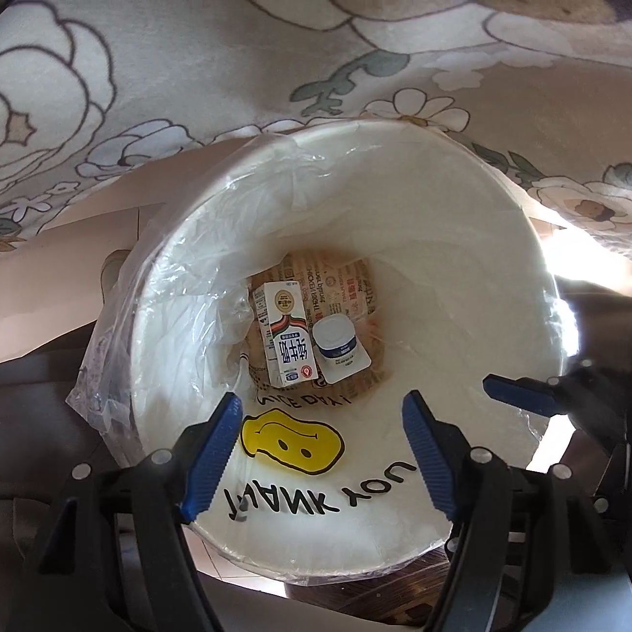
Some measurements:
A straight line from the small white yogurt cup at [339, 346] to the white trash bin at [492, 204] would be twenty-three centimetres long.
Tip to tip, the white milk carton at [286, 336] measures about twelve centimetres.
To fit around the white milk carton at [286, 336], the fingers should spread six centimetres.
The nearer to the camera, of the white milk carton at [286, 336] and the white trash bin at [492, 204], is the white trash bin.
